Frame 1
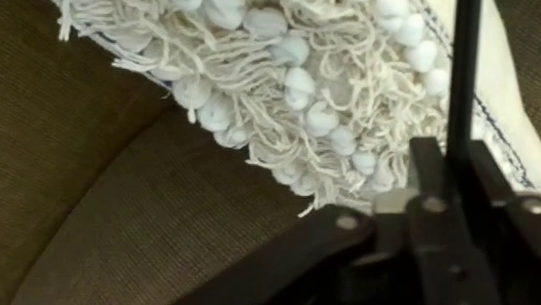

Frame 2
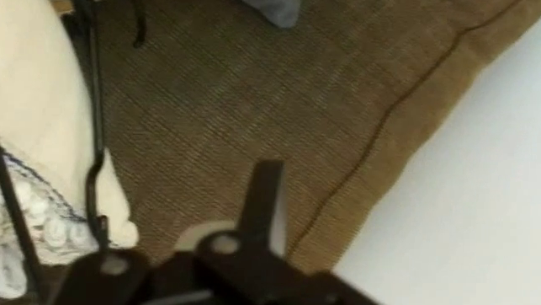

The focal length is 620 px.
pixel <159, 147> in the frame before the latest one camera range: 66.1 centimetres.
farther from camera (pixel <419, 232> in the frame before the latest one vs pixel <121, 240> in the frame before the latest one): Pixel <121, 240> in the frame before the latest one.
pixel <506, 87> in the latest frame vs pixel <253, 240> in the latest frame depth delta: 50.0 centimetres.
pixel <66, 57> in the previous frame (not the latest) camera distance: 60.9 centimetres.
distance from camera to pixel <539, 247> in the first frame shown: 10.8 centimetres.
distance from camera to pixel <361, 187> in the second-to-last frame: 30.7 centimetres.
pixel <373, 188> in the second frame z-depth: 58.8 centimetres.
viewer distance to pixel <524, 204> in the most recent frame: 57.3 centimetres.
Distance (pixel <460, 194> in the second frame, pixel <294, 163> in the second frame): 16.6 centimetres.
